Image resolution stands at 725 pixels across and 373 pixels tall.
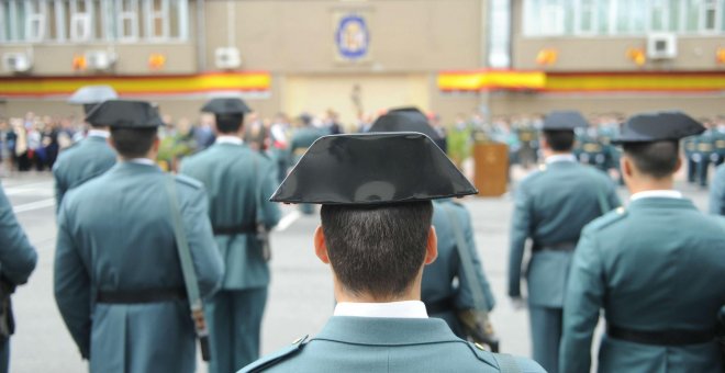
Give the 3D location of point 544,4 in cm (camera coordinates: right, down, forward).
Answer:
(764, -764, 3209)

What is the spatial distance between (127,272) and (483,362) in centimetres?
269

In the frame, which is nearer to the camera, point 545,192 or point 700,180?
point 545,192

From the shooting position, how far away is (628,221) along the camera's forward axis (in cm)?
358

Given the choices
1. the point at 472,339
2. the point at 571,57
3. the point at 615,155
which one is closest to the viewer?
the point at 472,339

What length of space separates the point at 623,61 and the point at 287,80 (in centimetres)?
1413

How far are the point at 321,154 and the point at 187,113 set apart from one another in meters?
33.1

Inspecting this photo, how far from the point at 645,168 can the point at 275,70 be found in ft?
98.2

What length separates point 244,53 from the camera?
32.8 m

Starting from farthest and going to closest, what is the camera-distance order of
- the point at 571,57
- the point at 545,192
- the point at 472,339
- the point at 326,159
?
the point at 571,57 → the point at 545,192 → the point at 472,339 → the point at 326,159

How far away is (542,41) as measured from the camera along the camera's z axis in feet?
104

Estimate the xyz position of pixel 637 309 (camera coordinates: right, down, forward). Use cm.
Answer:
(126, 57, 350)

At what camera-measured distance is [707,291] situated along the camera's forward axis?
341 cm

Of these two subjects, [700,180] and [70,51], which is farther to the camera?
[70,51]

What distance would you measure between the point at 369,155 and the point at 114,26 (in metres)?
34.0

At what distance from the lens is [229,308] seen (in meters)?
5.85

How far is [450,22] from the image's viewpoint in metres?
32.0

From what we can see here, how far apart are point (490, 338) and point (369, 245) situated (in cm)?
239

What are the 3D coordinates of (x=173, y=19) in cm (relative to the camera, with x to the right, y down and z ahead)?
(-819, -724, 3303)

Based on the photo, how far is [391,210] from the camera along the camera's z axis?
1.76m

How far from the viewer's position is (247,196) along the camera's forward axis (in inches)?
231

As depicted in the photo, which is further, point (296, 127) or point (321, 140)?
point (296, 127)

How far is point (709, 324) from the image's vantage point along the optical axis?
345 centimetres
